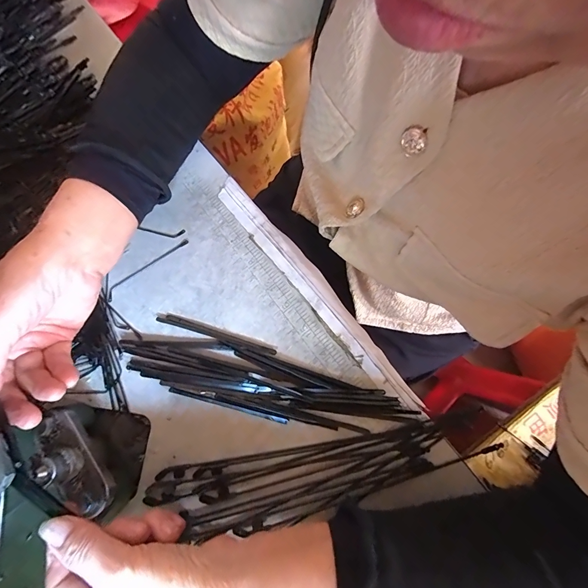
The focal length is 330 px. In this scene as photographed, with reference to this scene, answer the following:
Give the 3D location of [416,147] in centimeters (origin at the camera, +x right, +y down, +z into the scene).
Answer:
(7.6, -9.1, 20.6)

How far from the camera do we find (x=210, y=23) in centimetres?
24.6

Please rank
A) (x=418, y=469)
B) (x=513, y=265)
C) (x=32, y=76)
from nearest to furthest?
1. (x=513, y=265)
2. (x=418, y=469)
3. (x=32, y=76)

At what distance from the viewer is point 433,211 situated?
22.1 cm

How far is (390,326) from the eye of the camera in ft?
1.29

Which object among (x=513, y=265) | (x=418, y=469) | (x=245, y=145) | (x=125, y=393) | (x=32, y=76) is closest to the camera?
(x=513, y=265)

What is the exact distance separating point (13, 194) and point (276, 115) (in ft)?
1.59

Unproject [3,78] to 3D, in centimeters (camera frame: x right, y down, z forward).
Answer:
(-27.1, -20.1, 31.0)

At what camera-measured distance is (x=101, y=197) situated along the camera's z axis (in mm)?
239

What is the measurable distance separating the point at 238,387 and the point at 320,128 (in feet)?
0.70

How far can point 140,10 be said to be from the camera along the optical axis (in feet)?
1.83

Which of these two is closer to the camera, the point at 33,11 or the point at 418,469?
the point at 418,469

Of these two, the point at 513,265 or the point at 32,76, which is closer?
the point at 513,265

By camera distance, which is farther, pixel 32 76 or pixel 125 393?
pixel 32 76

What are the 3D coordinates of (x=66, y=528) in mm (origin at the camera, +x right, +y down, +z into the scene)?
(-129, 133, 188)

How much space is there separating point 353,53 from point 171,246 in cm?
20.7

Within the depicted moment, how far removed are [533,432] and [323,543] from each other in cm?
39.5

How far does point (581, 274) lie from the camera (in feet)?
0.52

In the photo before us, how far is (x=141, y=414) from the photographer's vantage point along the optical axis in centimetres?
27.3

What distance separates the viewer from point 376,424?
256 mm

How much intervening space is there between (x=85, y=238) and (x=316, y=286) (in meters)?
0.18

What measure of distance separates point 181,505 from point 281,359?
0.13 meters

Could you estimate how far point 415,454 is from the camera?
0.810ft
